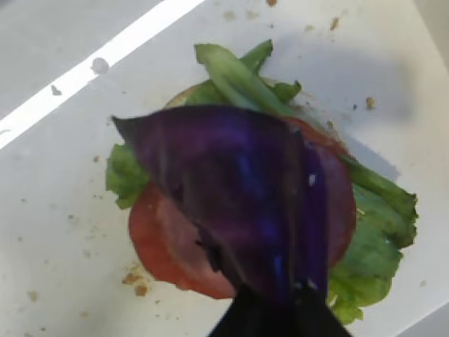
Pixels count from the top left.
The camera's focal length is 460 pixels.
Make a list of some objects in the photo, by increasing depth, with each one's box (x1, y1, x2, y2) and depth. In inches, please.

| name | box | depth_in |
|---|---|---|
| red tomato slice | [128, 118, 356, 299] | 6.3 |
| green lettuce leaf | [195, 44, 295, 116] | 6.4 |
| green lettuce leaf | [106, 145, 149, 209] | 6.4 |
| green lettuce leaf | [185, 40, 273, 105] | 6.6 |
| green lettuce leaf | [268, 81, 303, 104] | 6.7 |
| green lettuce leaf | [328, 184, 415, 325] | 7.1 |
| green lettuce leaf | [341, 155, 418, 247] | 7.1 |

